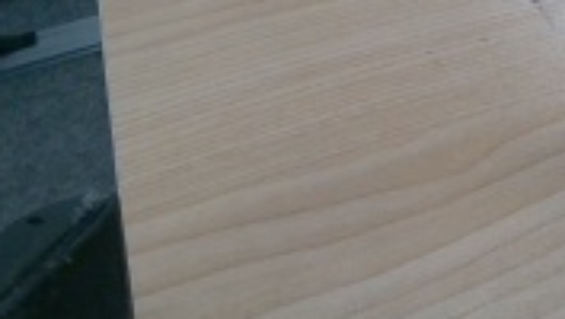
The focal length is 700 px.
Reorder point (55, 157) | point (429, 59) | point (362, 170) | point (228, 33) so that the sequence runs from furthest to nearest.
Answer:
point (55, 157)
point (228, 33)
point (429, 59)
point (362, 170)

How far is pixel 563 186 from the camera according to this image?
18.6 cm

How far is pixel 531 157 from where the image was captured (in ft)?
0.639

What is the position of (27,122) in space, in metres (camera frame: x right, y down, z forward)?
(-0.381, -0.055, 1.119)

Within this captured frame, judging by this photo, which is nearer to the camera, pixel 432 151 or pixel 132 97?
pixel 432 151

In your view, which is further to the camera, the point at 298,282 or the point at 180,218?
the point at 180,218

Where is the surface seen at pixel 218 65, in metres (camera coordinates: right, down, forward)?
(-0.021, -0.032, 0.245)

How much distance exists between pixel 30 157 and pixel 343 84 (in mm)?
923

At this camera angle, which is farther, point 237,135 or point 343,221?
point 237,135

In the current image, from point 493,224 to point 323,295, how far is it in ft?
0.163

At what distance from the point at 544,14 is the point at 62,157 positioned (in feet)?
3.015

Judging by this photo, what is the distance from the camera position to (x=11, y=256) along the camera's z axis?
0.076m

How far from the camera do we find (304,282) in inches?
7.29

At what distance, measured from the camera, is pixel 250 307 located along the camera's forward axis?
0.602ft

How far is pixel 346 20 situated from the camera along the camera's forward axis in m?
0.248

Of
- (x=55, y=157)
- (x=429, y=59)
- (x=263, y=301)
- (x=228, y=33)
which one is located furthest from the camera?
(x=55, y=157)

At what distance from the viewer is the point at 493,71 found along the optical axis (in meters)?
0.219

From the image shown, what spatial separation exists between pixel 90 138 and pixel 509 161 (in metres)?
0.938

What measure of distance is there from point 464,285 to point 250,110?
0.093 meters

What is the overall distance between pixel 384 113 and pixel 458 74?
28mm

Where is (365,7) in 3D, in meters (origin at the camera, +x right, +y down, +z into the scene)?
(0.031, -0.055, 0.251)

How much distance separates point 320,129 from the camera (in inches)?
8.59

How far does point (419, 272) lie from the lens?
0.180 metres
